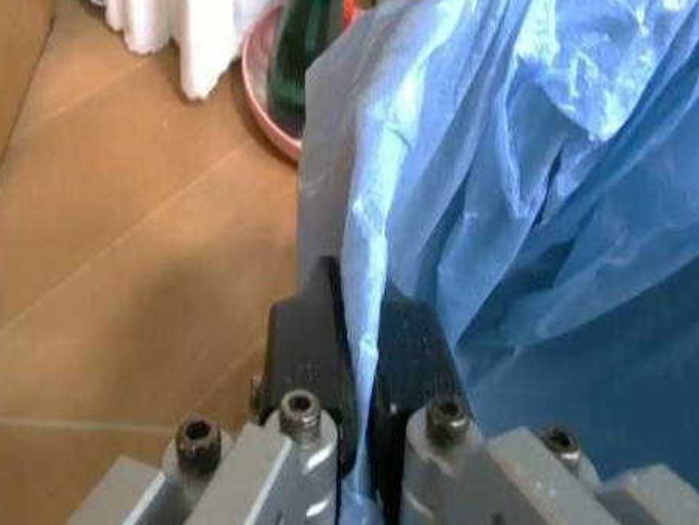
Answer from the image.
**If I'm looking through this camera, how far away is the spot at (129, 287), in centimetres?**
43 cm.

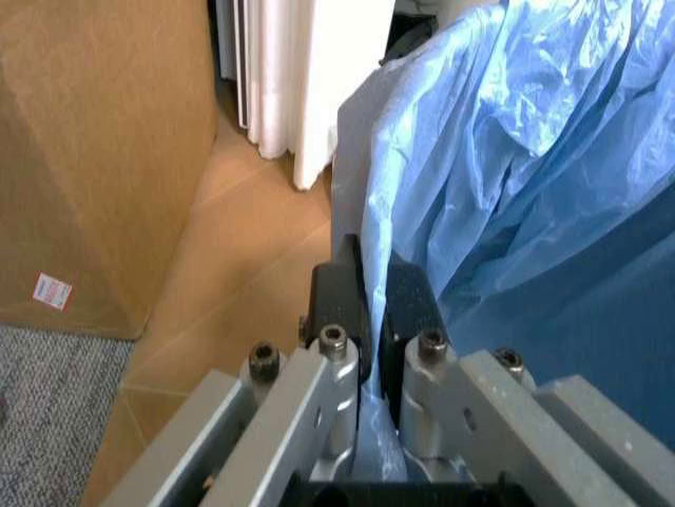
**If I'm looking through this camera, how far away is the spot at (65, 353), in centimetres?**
41 cm.

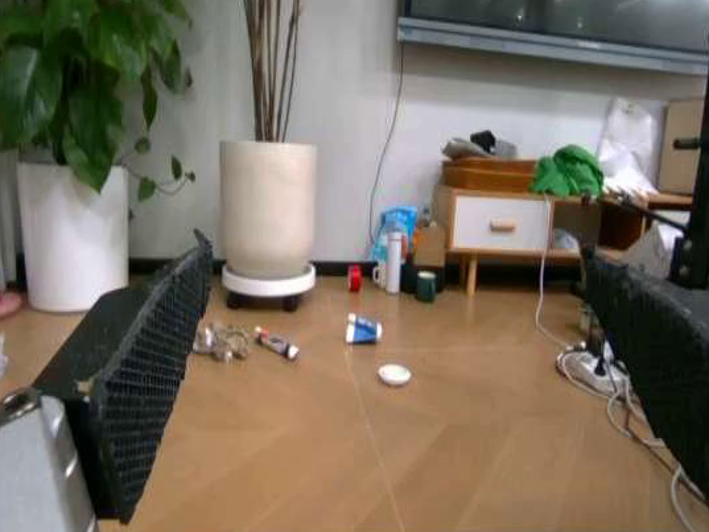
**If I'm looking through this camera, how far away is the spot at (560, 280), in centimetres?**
238 cm.

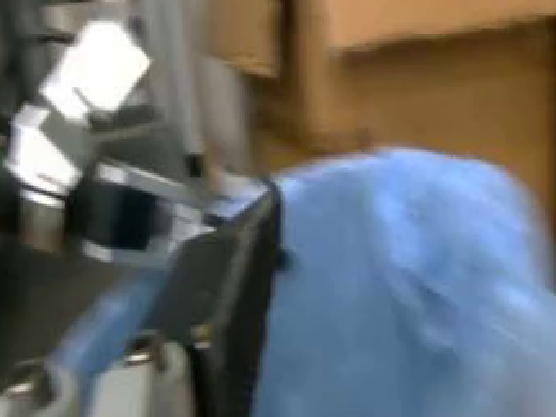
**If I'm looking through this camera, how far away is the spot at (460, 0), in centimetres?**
58 cm.

